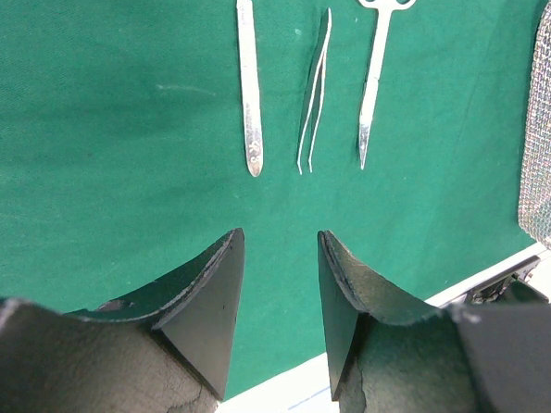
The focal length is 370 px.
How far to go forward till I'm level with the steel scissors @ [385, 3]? 0.149 metres
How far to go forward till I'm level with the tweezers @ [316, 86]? 0.112 metres
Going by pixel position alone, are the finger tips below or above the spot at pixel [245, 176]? Below
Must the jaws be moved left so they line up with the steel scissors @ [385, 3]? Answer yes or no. No
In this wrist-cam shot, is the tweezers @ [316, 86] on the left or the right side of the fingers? Right
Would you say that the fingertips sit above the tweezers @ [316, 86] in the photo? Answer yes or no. No
